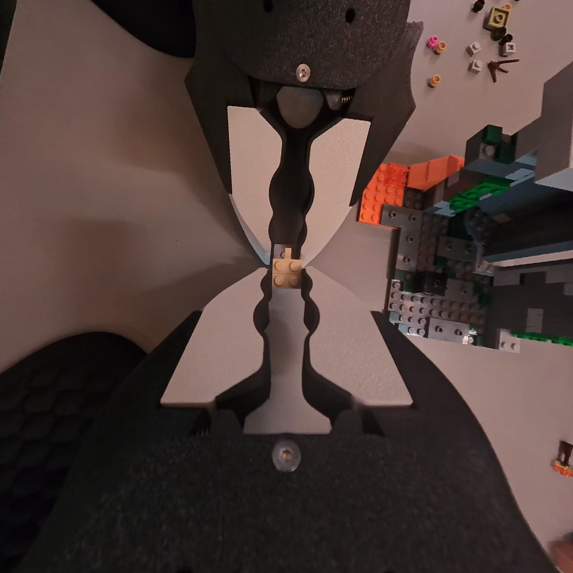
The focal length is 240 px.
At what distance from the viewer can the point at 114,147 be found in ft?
0.57

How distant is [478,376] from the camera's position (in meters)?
0.19

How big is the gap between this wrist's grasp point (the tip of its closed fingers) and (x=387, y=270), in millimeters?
90

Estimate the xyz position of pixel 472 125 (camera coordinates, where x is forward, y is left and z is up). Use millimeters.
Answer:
(200, -154, 133)

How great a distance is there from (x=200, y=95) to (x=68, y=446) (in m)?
0.21

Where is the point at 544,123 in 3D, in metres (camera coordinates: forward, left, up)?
(0.108, -0.116, 0.073)

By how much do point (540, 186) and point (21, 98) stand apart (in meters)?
0.34

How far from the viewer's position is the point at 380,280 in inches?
7.37

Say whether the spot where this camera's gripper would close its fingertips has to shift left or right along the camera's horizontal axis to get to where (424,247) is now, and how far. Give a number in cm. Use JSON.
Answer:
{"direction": "right", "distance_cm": 10.7}

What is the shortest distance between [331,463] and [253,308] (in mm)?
59

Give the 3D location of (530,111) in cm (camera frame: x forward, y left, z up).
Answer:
(20.5, -20.8, 14.9)

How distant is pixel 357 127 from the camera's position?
11.3 cm

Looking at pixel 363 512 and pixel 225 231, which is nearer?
pixel 363 512

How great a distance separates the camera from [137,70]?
0.18 m

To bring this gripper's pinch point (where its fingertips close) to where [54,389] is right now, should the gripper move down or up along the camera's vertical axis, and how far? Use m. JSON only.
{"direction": "down", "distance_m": 0.071}

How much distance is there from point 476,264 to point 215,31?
216mm

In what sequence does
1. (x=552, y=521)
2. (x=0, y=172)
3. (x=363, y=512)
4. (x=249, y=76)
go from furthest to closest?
(x=552, y=521) > (x=0, y=172) > (x=249, y=76) > (x=363, y=512)

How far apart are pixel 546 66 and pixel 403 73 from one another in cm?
23.1

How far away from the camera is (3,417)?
0.466ft

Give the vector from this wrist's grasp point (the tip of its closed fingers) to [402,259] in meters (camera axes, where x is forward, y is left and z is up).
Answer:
(0.039, -0.088, 0.012)

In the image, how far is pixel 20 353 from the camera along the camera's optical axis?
0.16 meters

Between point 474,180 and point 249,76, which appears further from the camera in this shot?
point 474,180

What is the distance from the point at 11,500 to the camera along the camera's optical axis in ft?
0.46

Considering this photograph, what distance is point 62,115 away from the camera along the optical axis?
6.73 inches

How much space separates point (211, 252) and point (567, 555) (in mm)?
351

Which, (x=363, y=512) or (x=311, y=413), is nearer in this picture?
(x=363, y=512)

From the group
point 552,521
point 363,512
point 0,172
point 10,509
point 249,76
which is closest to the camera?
point 363,512
